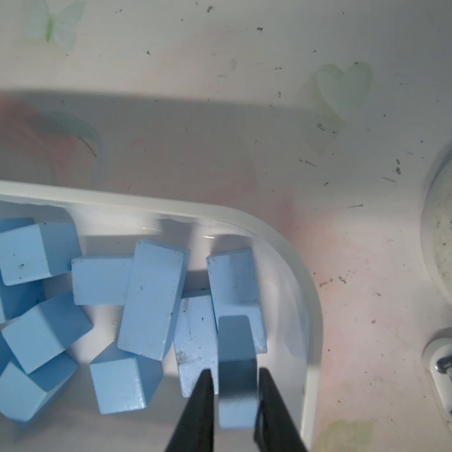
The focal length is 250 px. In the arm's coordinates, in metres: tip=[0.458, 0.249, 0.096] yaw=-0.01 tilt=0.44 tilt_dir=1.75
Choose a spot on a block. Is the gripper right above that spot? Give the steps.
Block: at (159, 269)
Going straight down, the gripper lands at: (231, 379)
Error right in the image: about -0.045 m
Error up in the image: about 0.030 m
Image right, in the arm's axes = (cos(yaw), sin(yaw)) = (cos(-0.01), sin(-0.01)) = (1.000, -0.010)
Image up, in the arm's axes = (-sin(yaw), cos(yaw)) = (0.010, 1.000)
Move = error right * image right + error up * image up = -0.045 * (1.000, -0.010) + 0.030 * (0.010, 1.000) = (-0.045, 0.030) m
Target = tip + move = (0.458, 0.249) + (-0.045, 0.030) = (0.413, 0.279) m
Distance to move = sqrt((-0.045)^2 + 0.030^2) = 0.054 m
Lined up (within 0.02 m)? 0.054 >= 0.02, so no
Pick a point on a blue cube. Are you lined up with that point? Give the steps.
Blue cube: at (126, 374)
Going straight down, the gripper lands at: (231, 379)
Error right in the image: about -0.066 m
Error up in the image: about -0.030 m
Image right, in the arm's axes = (cos(yaw), sin(yaw)) = (cos(-0.01), sin(-0.01)) = (1.000, -0.010)
Image up, in the arm's axes = (-sin(yaw), cos(yaw)) = (0.010, 1.000)
Move = error right * image right + error up * image up = -0.066 * (1.000, -0.010) + (-0.030) * (0.010, 1.000) = (-0.066, -0.029) m
Target = tip + move = (0.458, 0.249) + (-0.066, -0.029) = (0.392, 0.220) m
Distance to move = sqrt((-0.066)^2 + (-0.029)^2) = 0.072 m
Lined up (within 0.02 m)? 0.072 >= 0.02, so no
